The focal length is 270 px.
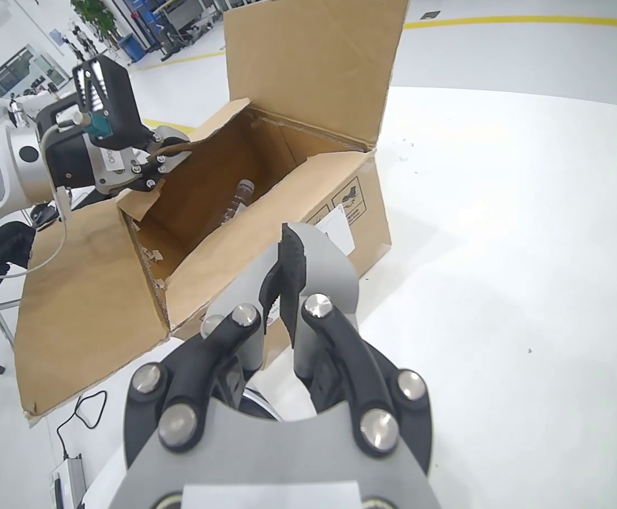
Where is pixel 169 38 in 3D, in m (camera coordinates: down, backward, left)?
(-3.644, -4.013, 2.324)

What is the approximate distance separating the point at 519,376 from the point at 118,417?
1365mm

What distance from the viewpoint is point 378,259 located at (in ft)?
1.148

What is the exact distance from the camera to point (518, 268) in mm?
295

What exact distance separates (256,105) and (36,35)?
714.1 centimetres

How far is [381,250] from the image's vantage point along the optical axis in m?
0.342

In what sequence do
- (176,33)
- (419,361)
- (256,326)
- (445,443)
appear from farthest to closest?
(176,33), (419,361), (445,443), (256,326)

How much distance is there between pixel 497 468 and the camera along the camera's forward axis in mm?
222

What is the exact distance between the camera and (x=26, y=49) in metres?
3.796

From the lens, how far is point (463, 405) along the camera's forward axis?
25.5 cm

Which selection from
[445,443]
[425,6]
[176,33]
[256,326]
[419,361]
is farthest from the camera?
[176,33]

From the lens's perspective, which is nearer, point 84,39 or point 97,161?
point 97,161

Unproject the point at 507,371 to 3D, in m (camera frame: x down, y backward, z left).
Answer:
(0.110, -0.256, -0.186)

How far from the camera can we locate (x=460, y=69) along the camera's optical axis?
145.9cm

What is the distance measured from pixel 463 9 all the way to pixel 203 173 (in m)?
2.486

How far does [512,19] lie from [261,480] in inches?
97.14

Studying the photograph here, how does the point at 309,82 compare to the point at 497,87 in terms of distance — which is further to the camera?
the point at 497,87

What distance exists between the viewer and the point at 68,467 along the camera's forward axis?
2.972 feet

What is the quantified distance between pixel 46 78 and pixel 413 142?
6.980 metres

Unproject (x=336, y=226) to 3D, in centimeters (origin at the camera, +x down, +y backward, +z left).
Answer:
(-2.7, -26.0, -2.6)

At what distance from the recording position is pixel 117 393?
42.62 inches

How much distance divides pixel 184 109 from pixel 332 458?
10.522 feet

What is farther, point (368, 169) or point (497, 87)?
point (497, 87)
